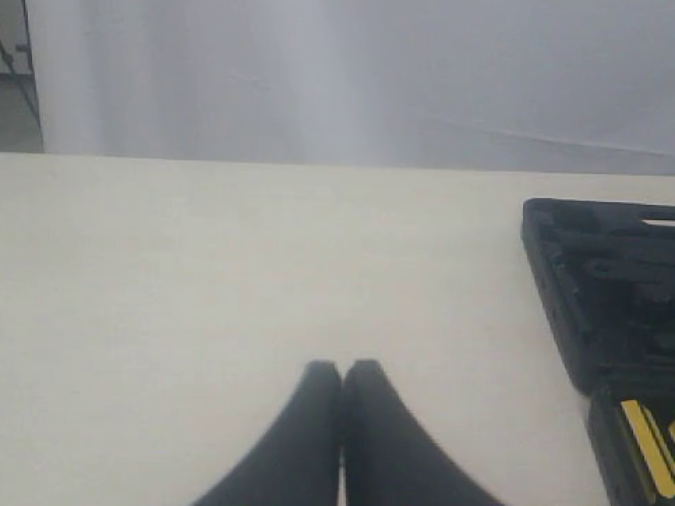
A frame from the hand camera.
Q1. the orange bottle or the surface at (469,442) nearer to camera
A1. Not in view.

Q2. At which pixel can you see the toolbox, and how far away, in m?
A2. (657,286), 0.46 m

